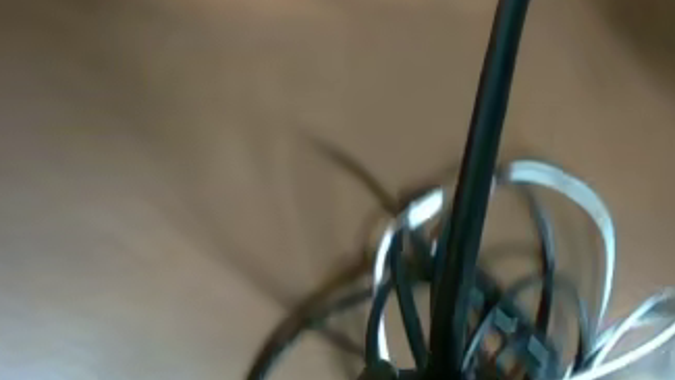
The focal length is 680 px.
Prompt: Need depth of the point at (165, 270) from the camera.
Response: 23.5 cm

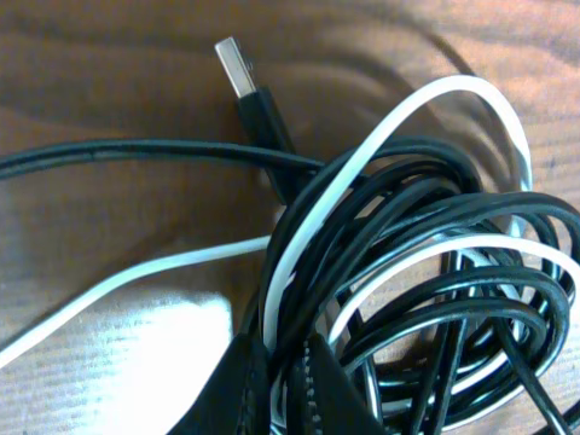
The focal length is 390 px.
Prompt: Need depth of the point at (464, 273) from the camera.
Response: 10.3 cm

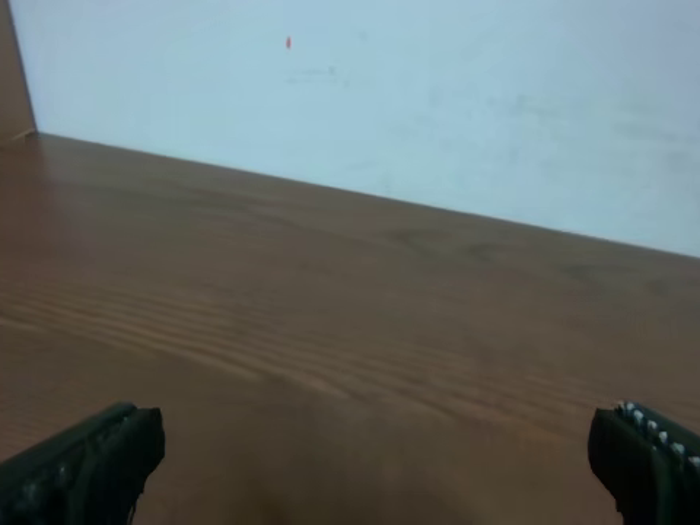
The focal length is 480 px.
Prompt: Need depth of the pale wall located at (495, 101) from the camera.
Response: 53.0 cm

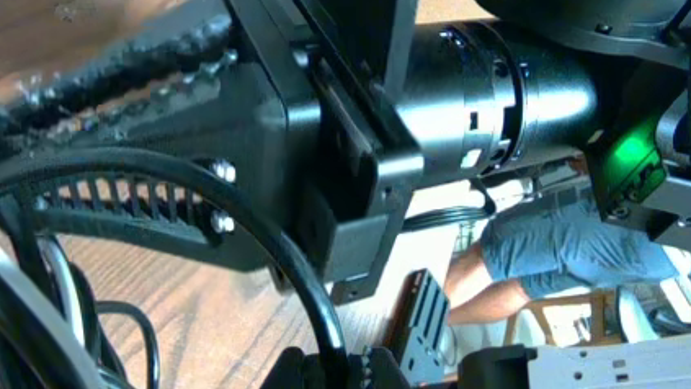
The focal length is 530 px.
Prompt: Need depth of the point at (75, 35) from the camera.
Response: 40.3 cm

